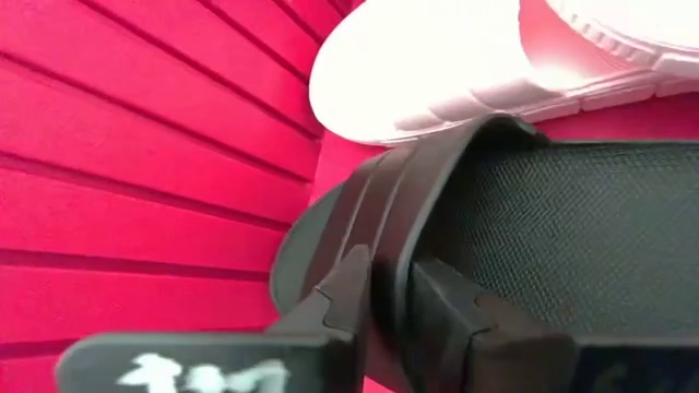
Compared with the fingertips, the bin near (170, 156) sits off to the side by 0.10 m to the left.
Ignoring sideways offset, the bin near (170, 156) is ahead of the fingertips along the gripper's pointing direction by 0.07 m.
